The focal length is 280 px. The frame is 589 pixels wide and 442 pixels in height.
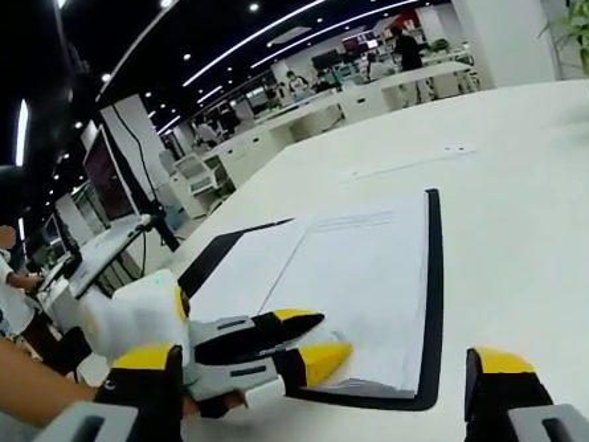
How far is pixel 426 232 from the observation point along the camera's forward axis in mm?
299

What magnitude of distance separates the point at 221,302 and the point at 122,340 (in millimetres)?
250

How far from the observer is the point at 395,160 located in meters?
0.548

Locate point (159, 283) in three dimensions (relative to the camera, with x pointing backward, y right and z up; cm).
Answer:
(-17.2, -9.3, -4.2)

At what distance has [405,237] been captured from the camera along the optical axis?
307 mm

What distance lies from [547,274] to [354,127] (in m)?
0.923

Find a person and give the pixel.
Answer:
[3,271]

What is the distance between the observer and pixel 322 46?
5.440 metres

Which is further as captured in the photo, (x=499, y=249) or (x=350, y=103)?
(x=350, y=103)

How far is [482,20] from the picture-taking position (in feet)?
5.073

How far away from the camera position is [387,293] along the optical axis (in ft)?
0.812

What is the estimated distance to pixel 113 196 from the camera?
2.035 ft

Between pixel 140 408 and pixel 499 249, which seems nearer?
pixel 140 408

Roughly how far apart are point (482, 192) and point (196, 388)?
393 millimetres

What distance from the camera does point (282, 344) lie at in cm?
24.5

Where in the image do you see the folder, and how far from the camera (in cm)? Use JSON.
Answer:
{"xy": [429, 305], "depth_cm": 21.8}

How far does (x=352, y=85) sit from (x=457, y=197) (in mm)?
3280

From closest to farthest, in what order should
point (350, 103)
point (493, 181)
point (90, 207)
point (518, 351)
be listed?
point (518, 351) → point (493, 181) → point (350, 103) → point (90, 207)

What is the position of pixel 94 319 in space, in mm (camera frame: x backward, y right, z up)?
(-126, -119, -56)
